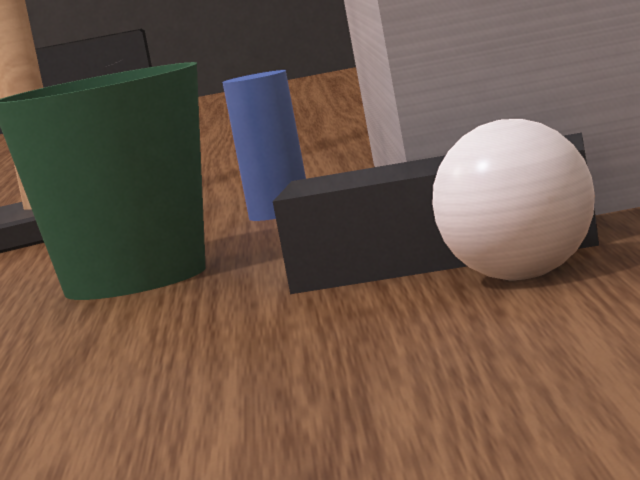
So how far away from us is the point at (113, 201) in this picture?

The camera is 764 millimeters from the point at (113, 201).

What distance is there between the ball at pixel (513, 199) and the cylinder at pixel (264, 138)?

Roughly 300 millimeters in a straight line.

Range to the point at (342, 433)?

That's 498 millimeters.

